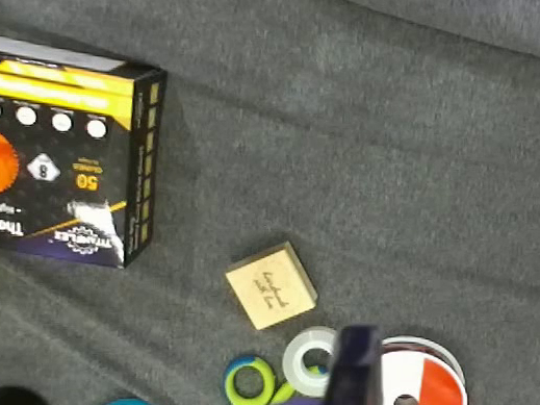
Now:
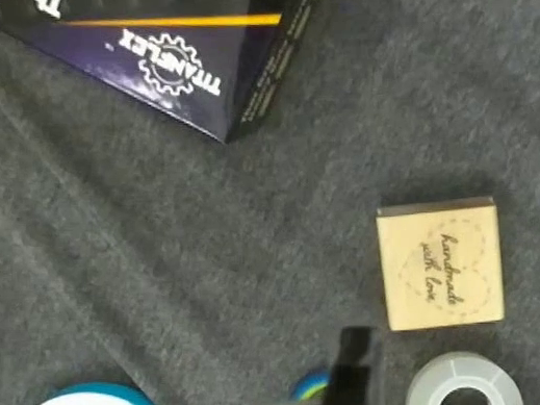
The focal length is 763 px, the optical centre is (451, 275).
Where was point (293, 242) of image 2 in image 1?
[192, 295]
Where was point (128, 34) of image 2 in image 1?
[57, 233]
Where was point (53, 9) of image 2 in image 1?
[19, 232]
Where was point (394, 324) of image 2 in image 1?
[257, 326]
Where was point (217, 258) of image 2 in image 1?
[155, 316]
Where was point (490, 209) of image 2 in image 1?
[284, 251]
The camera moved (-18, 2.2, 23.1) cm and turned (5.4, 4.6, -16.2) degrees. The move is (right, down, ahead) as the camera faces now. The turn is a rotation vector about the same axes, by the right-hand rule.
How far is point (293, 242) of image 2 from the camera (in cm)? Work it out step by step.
In image 1: (192, 295)
Lens distortion: small
Corrected for the turn = (192, 295) rotated by (-5.4, -4.6, 16.2) degrees = (116, 284)
Shift in x = 116 - 293 = -177 px
Pixels from centre = 116 - 451 = -335 px
Depth = (focal length * move right - pixels from centre * move ahead) / shift = (763 * (-18) - (-335) * 23.1) / (-177) = (-13734 - (-7738.5)) / (-177) = -5995.5 / (-177) = 33.9 cm
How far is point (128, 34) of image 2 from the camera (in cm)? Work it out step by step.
In image 1: (57, 233)
Lens distortion: small
Corrected for the turn = (57, 233) rotated by (-5.4, -4.6, 16.2) degrees = (-1, 183)
Shift in y = 183 - 34 = 149 px
Pixels from centre = 183 - 275 = -92 px
Depth = (focal length * move down - pixels from centre * move ahead) / shift = (763 * 2.2 - (-92) * 23.1) / 149 = (1678.6 - (-2125.2)) / 149 = 3803.8 / 149 = 25.5 cm
